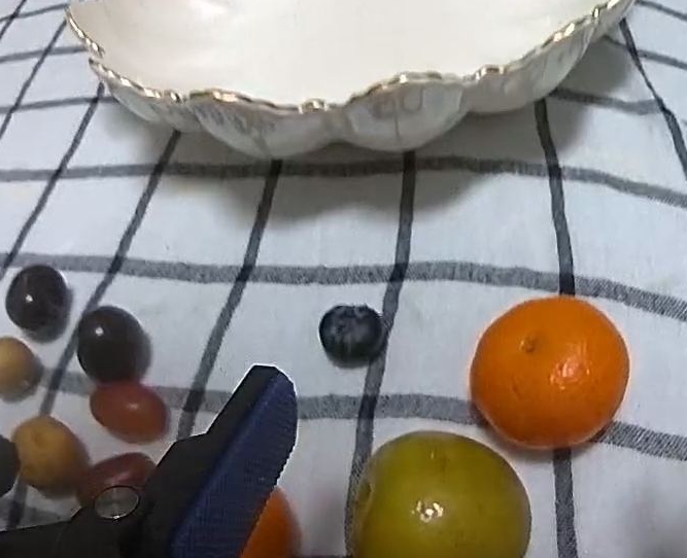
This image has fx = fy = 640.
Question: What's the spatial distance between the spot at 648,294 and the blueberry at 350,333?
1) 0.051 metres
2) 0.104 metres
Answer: 2

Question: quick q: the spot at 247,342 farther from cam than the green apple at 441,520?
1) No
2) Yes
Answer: 2

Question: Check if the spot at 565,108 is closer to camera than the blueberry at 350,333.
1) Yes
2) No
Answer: 2

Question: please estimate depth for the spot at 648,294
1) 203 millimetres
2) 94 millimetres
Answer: 1

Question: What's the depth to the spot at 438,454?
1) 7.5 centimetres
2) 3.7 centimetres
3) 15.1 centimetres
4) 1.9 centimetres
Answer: 3

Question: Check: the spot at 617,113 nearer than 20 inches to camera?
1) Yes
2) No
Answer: 1

